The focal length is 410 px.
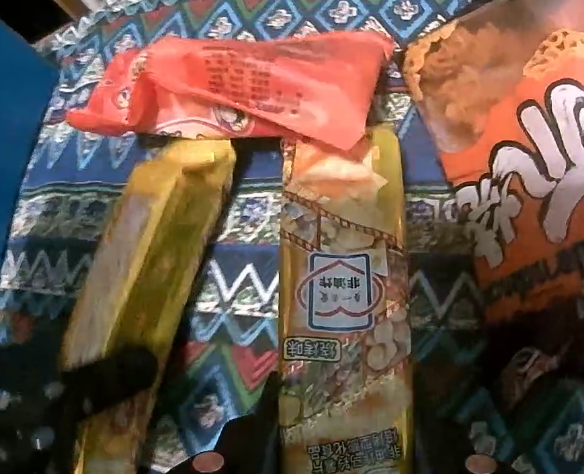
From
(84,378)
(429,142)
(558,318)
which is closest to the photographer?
(558,318)

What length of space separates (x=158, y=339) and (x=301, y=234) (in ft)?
0.245

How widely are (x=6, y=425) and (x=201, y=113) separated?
130 millimetres

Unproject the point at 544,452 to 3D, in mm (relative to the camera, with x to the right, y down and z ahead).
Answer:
(86, 74, 110)

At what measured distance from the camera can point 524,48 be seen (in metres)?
0.108

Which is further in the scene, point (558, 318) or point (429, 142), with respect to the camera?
point (429, 142)

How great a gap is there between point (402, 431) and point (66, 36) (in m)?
0.370

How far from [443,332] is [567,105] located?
0.090 metres

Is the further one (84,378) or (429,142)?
(429,142)

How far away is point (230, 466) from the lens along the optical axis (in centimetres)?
7.4

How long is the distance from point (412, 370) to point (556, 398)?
0.068 metres

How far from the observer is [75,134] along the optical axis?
22.0 cm

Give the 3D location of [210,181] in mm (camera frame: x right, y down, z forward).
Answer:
(-34, -23, 169)

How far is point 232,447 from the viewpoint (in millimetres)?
81

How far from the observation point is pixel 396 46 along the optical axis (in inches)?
7.11

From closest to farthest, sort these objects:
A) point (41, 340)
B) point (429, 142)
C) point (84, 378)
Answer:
point (84, 378) < point (41, 340) < point (429, 142)

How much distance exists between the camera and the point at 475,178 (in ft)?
0.424

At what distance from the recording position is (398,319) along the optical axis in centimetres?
10.6

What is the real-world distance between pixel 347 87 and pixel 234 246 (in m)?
0.081

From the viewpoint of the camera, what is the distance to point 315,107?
0.452 feet

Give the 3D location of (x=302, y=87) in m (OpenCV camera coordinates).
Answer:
(0.003, -0.053, 0.140)

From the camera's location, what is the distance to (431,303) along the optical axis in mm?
146

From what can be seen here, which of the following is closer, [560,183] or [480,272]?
[560,183]
